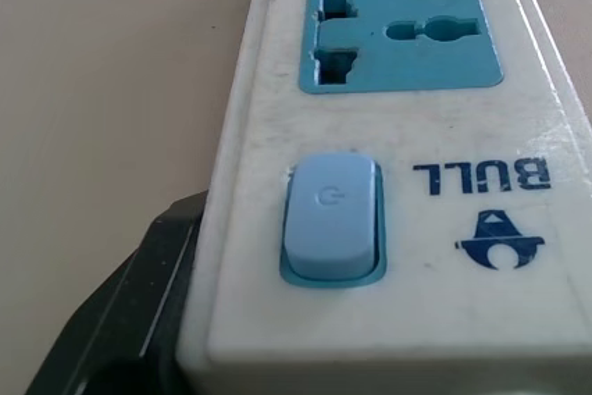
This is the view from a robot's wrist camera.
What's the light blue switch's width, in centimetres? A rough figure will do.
1 cm

